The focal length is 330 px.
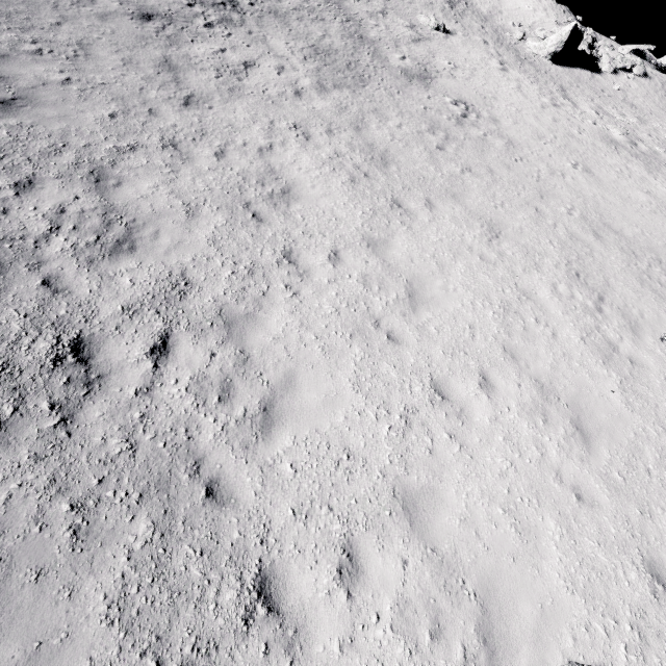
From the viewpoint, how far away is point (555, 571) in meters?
4.91

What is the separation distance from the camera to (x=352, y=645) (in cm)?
394

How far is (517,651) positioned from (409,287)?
6.22 metres

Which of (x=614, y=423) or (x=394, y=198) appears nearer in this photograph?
(x=614, y=423)

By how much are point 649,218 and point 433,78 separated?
38.4ft

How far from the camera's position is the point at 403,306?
289 inches

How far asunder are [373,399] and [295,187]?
6017 millimetres

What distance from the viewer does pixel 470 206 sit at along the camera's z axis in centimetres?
1034

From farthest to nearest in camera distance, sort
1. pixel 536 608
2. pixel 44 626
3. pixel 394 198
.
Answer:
pixel 394 198 → pixel 536 608 → pixel 44 626

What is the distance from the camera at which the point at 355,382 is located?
5.98 meters

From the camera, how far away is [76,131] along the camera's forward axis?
714 centimetres

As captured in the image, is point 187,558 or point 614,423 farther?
point 614,423

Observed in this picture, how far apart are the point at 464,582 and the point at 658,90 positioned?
4163 centimetres

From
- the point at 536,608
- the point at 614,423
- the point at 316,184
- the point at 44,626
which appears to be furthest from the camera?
the point at 316,184

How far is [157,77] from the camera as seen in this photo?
9352 millimetres

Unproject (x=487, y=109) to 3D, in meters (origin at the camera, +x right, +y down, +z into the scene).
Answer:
(7.46, -10.78, 16.08)

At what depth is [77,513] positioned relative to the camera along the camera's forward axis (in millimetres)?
3803

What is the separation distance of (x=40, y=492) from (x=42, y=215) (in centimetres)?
471

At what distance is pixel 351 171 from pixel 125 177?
592 centimetres

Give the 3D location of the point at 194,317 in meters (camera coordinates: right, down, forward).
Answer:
(-2.41, -0.26, 5.77)

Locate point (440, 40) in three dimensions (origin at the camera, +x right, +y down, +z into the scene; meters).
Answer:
(6.98, -19.00, 21.59)

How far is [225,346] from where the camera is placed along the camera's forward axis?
5676 millimetres
